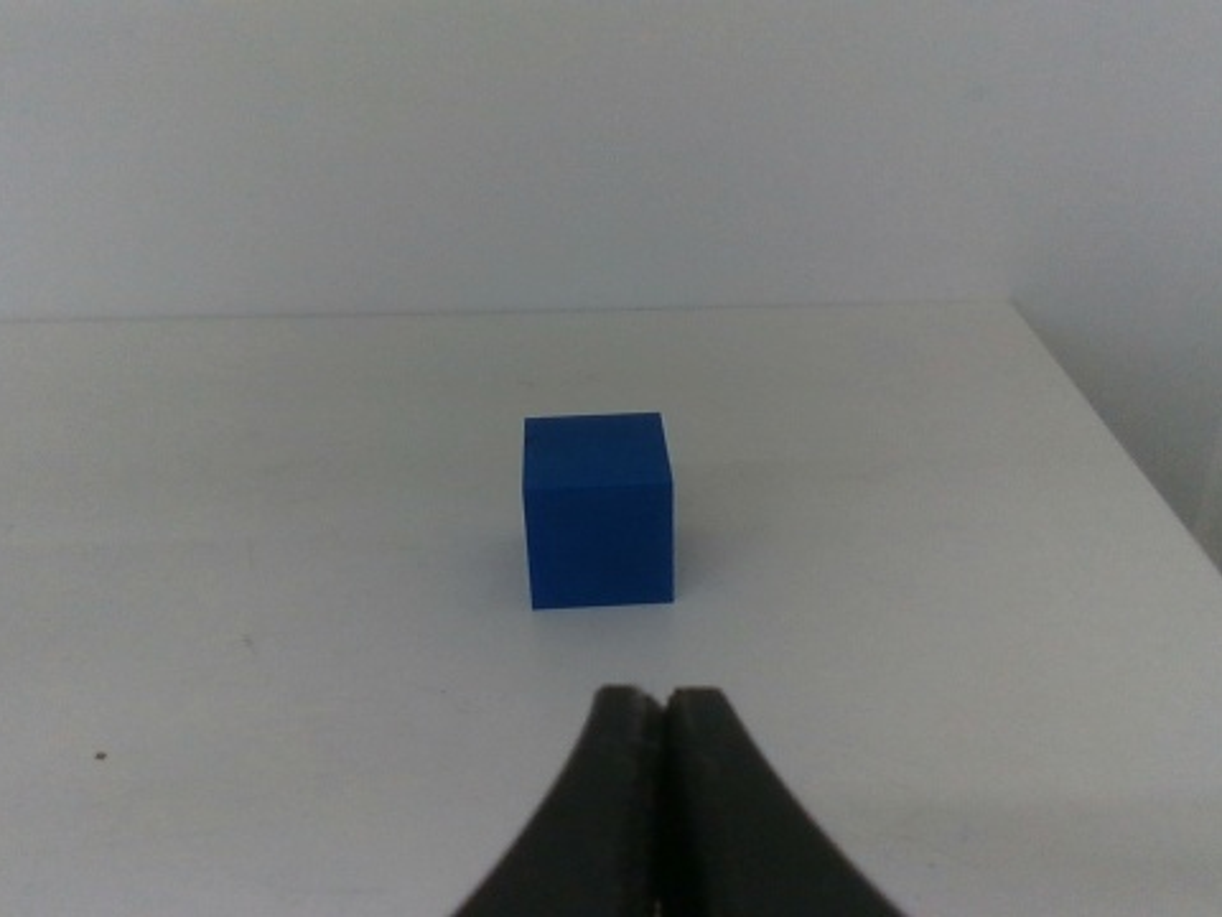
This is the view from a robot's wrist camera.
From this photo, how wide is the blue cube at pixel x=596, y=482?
4.8 centimeters

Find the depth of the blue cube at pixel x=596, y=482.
37.9 centimeters

